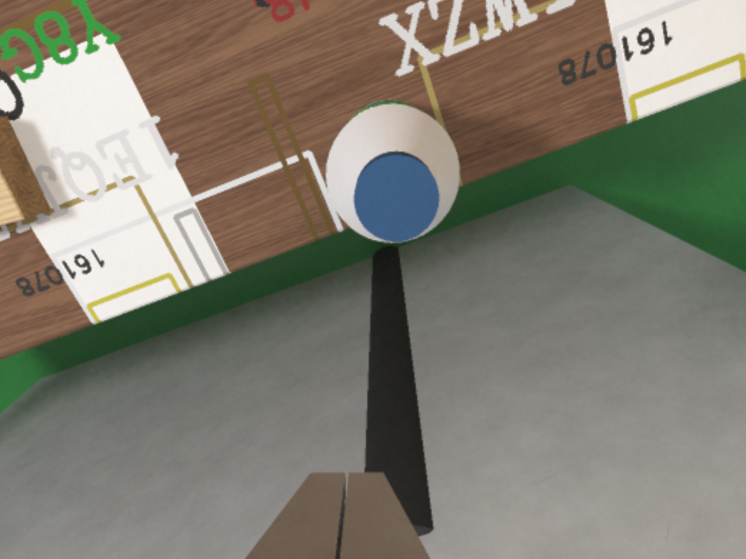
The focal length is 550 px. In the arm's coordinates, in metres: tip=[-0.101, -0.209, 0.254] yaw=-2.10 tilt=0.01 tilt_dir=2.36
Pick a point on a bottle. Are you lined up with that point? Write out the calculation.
Bottle: pixel (392, 177)
Spot straight below the gripper: (369, 211)
Gap right in the image ~ 0.012 m
Gap up in the image ~ 0.047 m
Image right, in the arm's axes = (cos(yaw), sin(yaw)) = (cos(-2.10), sin(-2.10)) = (-0.505, -0.863)
Image up, in the arm's axes = (-sin(yaw), cos(yaw)) = (0.863, -0.505)
Move = gap right * image right + gap up * image up = 0.012 * (-0.505, -0.863) + 0.047 * (0.863, -0.505) = (0.035, -0.034) m
New position = tip + move = (-0.101, -0.209) + (0.035, -0.034) = (-0.066, -0.243) m
Distance to move = sqrt(0.035**2 + (-0.034)**2) = 0.049 m
Lined up (within 0.02 m)? 0.049 >= 0.02, so no
